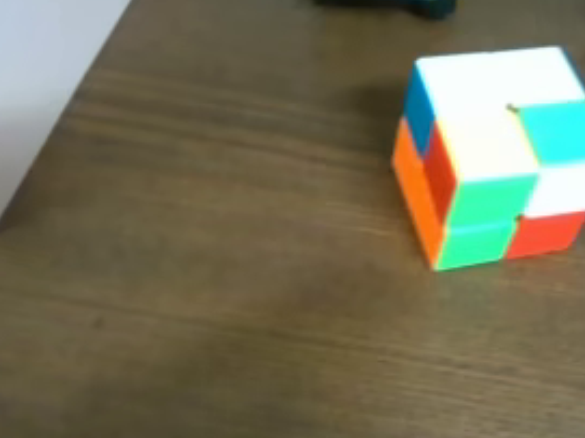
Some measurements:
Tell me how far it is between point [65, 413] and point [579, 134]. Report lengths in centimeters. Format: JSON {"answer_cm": 17.2}
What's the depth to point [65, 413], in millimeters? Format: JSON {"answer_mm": 207}
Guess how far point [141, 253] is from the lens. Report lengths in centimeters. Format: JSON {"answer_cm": 23.9}
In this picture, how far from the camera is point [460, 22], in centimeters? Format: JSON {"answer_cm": 31.1}
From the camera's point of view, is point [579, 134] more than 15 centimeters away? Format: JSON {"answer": true}
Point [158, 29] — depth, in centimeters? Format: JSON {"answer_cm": 30.6}
